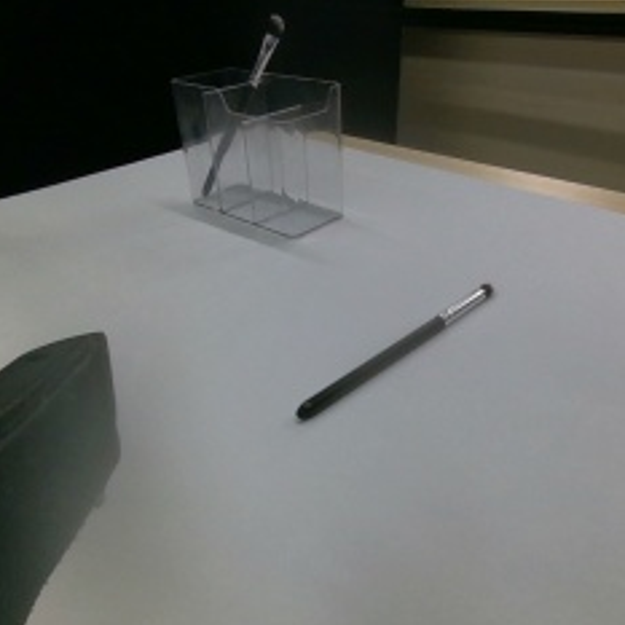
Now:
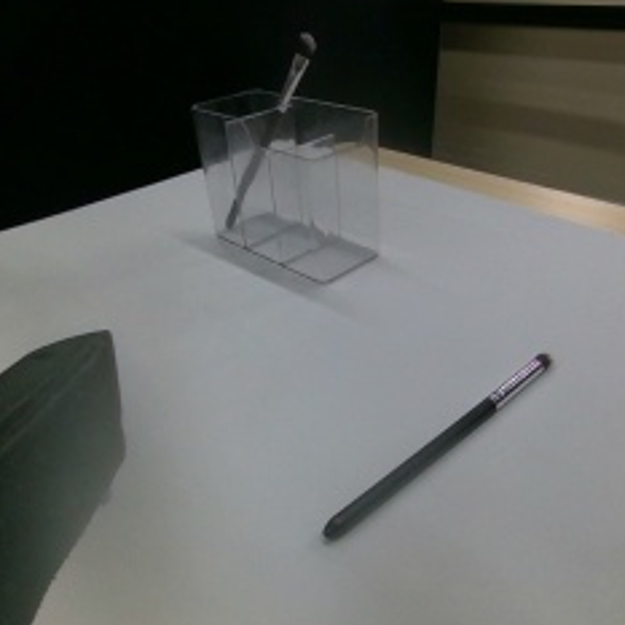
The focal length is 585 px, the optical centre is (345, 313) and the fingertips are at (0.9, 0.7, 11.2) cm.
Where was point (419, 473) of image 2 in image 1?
[379, 372]
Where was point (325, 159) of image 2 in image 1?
[294, 128]
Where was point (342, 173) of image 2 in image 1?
[309, 142]
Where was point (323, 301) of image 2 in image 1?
[292, 252]
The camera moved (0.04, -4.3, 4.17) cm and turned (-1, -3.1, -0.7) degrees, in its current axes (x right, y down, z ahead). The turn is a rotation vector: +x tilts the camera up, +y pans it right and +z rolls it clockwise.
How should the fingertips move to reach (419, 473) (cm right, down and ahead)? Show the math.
In image 1: (379, 372)
Lens distortion: small
Without the rotation = (379, 372) rotated by (1, 3.1, 0.7) degrees = (410, 363)
Shift in y = 363 - 473 = -110 px
Pixels from centre = 363 - 313 = 50 px
Depth = (focal length · move down - pixels from centre · move ahead) / shift = (585 · (-4.3) - 50 · 4.17) / (-110) = (-2515.5 - 208.5) / (-110) = -2724 / (-110) = 24.8 cm
Right of the camera = (x - centre x) · depth / focal length = (419 - 345) · 24.8 / 585 = 3.1 cm
Down from the camera = (y - centre y) · depth / focal length = (473 - 313) · 24.8 / 585 = 6.8 cm
From the fingertips = (right, down, depth) - fingertips = (3.1, 6.8, 24.8) - (0.9, 0.7, 11.2) = (2.2, 6.1, 13.6) cm
Between the fingers? no
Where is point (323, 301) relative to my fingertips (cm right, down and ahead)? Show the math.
In image 1: (292, 252)
Lens distortion: small
Without the rotation = (292, 252) rotated by (1, 3.1, 0.7) degrees = (325, 241)
Shift in y = 241 - 301 = -60 px
Pixels from centre = 241 - 313 = -72 px
Depth = (focal length · move down - pixels from centre · move ahead) / shift = (585 · (-4.3) - (-72) · 4.17) / (-60) = (-2515.5 - (-300.24)) / (-60) = -2215.26 / (-60) = 36.9 cm
Right of the camera = (x - centre x) · depth / focal length = (323 - 345) · 36.9 / 585 = -1.4 cm
Down from the camera = (y - centre y) · depth / focal length = (301 - 313) · 36.9 / 585 = -0.8 cm
From the fingertips = (right, down, depth) - fingertips = (-1.4, -0.8, 36.9) - (0.9, 0.7, 11.2) = (-2.3, -1.5, 25.7) cm
Between the fingers? no
